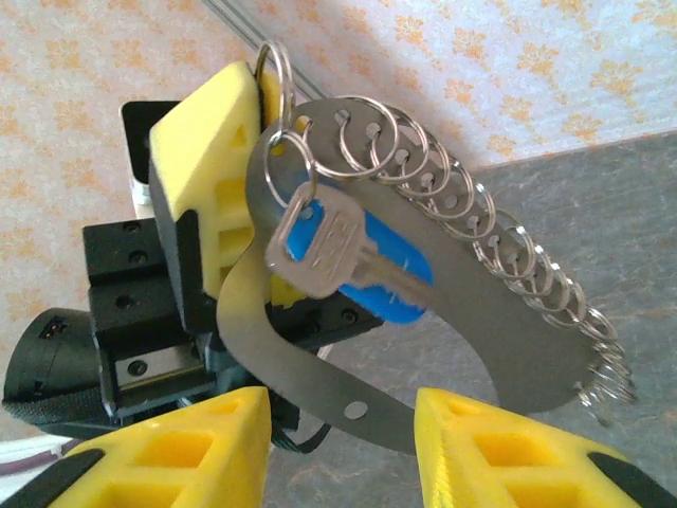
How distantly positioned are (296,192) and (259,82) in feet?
0.096

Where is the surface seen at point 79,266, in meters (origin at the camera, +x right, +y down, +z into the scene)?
(-0.436, 0.026, 0.680)

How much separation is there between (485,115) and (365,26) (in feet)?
0.781

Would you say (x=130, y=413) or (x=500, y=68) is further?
(x=500, y=68)

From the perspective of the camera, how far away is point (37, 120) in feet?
2.121

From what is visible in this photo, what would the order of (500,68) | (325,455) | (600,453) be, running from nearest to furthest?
(600,453) → (500,68) → (325,455)

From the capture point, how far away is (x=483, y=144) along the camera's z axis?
2.399 feet

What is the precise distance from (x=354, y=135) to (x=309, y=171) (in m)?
0.014

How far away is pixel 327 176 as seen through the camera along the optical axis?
102 mm

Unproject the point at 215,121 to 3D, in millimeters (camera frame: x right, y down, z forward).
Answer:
(-31, -31, 100)

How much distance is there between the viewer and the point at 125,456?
6.3cm

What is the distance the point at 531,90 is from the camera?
58.0 centimetres

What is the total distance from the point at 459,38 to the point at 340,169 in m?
0.568

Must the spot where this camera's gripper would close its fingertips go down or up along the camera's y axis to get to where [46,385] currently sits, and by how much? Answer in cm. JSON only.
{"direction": "down", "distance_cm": 2.7}

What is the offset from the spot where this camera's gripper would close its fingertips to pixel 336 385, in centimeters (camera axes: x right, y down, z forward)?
(-0.2, 0.5, 3.0)

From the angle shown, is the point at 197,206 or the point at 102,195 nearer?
the point at 197,206

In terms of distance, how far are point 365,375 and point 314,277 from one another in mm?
610

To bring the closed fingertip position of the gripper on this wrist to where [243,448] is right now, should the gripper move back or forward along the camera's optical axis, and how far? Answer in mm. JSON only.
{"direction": "back", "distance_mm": 21}

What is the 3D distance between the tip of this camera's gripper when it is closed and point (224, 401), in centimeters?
2.7

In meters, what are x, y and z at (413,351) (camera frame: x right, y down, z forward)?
(0.106, 0.153, 0.623)

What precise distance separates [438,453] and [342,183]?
64mm

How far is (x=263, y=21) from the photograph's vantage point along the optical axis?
77.0cm

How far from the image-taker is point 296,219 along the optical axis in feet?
0.322

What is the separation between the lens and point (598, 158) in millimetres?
575

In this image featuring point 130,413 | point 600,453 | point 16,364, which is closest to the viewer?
point 600,453

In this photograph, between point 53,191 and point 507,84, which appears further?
point 53,191

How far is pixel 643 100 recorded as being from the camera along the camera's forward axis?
50.1cm
